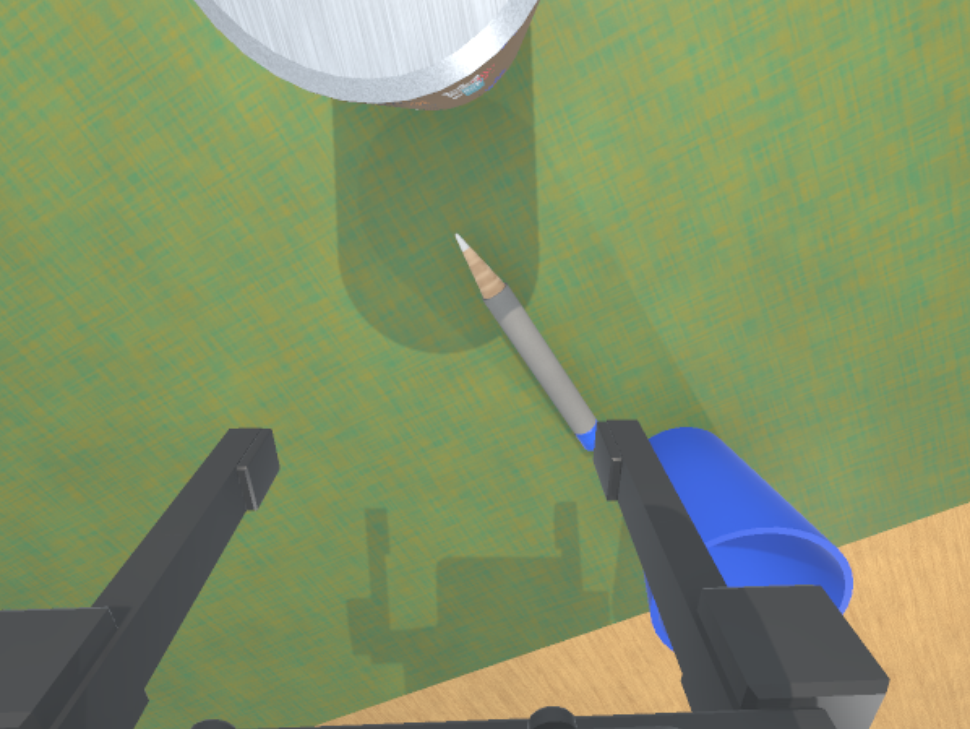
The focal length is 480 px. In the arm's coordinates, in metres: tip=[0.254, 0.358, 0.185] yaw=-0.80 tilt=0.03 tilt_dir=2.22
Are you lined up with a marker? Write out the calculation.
Marker: at (532, 348)
Spot straight below the gripper: (462, 290)
Offset right in the picture ≈ 0.031 m
Offset up in the picture ≈ -0.024 m
Picture right, in the arm's axes = (cos(yaw), sin(yaw)) = (cos(-0.80), sin(-0.80)) = (0.697, -0.717)
Picture up, in the arm's axes = (-sin(yaw), cos(yaw)) = (0.717, 0.697)
Move = offset right · picture right + offset up · picture up = 0.031 · (0.697, -0.717) + (-0.024) · (0.717, 0.697) = (0.004, -0.039) m
Target = tip + move = (0.254, 0.358) + (0.004, -0.039) = (0.258, 0.319) m
Length of the move = √(0.004² + (-0.039)²) = 0.039 m
Lined up (within 0.02 m)? 0.039 ≥ 0.02, so no
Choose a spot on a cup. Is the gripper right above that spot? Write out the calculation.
Cup: at (745, 510)
Spot straight below the gripper: (462, 290)
Offset right in the picture ≈ 0.108 m
Offset up in the picture ≈ -0.065 m
Picture right, in the arm's axes = (cos(yaw), sin(yaw)) = (cos(-0.80), sin(-0.80)) = (0.697, -0.717)
Picture up, in the arm's axes = (-sin(yaw), cos(yaw)) = (0.717, 0.697)
Move = offset right · picture right + offset up · picture up = 0.108 · (0.697, -0.717) + (-0.065) · (0.717, 0.697) = (0.029, -0.123) m
Target = tip + move = (0.254, 0.358) + (0.029, -0.123) = (0.283, 0.235) m
Length of the move = √(0.029² + (-0.123)²) = 0.126 m
Lined up (within 0.02 m)? 0.126 ≥ 0.02, so no
